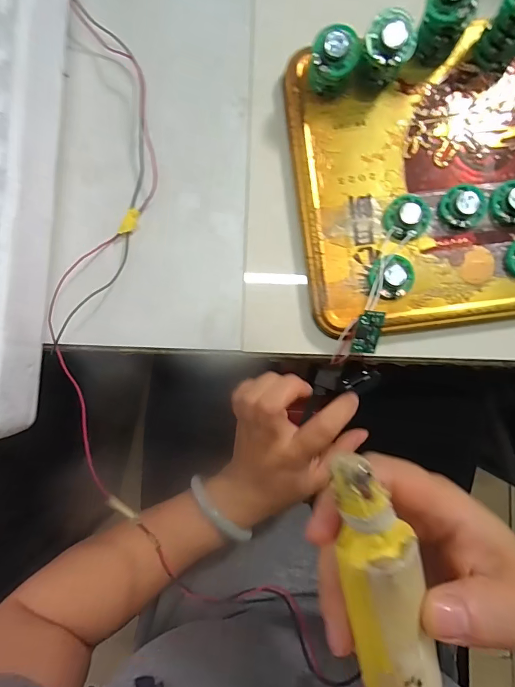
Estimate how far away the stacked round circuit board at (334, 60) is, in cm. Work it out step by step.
Opposite edges: (334, 24), (334, 96)
Real size ≈ 4.5 cm
Size in the image = 96 − 24 = 72 px
Focal length ≈ 370 px
Depth = focal length × real size / size in the image = 370 × 4.5 / 72 = 23.1 cm
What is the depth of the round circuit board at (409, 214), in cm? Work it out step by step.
Opposite edges: (382, 217), (431, 217)
Real size ≈ 3.1 cm
Size in the image = 431 − 382 = 49 px
Depth = focal length × real size / size in the image = 370 × 3.1 / 49 = 23.4 cm
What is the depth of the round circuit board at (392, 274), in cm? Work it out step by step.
Opposite edges: (366, 277), (414, 277)
Real size ≈ 3.1 cm
Size in the image = 414 − 366 = 48 px
Depth = focal length × real size / size in the image = 370 × 3.1 / 48 = 23.9 cm
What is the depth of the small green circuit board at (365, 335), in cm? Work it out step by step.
Opposite edges: (372, 311), (363, 354)
Real size ≈ 2.8 cm
Size in the image = √((372 − 363)² + (354 − 311)²) = 44 px
Depth = focal length × real size / size in the image = 370 × 2.8 / 44 = 23.5 cm
